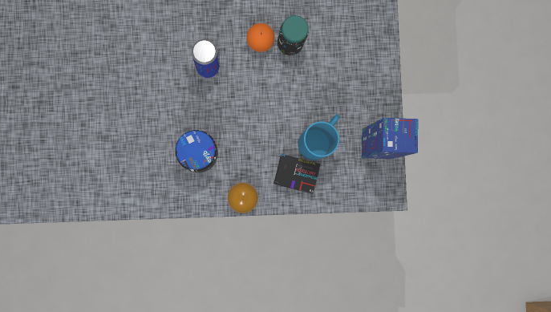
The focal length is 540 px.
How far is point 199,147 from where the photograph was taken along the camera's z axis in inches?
44.52

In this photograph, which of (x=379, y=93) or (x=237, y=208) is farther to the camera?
(x=379, y=93)

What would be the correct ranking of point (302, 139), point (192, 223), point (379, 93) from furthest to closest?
point (192, 223)
point (379, 93)
point (302, 139)

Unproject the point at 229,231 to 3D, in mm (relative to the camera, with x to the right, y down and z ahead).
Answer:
(-162, 267, 1905)

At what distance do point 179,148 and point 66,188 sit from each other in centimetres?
29.2

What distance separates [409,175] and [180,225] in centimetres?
84.0

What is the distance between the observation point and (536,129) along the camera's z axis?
201.3cm

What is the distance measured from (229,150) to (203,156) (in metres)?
0.114

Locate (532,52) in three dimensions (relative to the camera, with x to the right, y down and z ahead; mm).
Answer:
(938, -378, 2033)

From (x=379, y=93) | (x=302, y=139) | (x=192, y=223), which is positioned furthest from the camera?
(x=192, y=223)

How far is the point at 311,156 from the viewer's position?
1.177 metres

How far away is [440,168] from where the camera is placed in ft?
6.486

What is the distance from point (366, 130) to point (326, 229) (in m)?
0.782

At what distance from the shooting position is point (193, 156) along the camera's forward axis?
1.129 m

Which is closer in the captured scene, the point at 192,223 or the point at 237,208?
the point at 237,208

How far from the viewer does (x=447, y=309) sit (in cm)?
194.1

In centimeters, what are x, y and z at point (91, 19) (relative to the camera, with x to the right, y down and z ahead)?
(-42.3, -31.3, 123.2)

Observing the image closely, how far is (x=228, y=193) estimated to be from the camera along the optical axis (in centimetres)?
118.2

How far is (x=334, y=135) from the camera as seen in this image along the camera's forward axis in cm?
116.6

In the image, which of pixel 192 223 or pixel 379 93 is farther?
pixel 192 223

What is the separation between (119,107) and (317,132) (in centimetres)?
45.4

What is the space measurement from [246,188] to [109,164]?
1.049ft

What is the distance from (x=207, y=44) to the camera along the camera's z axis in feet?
3.646
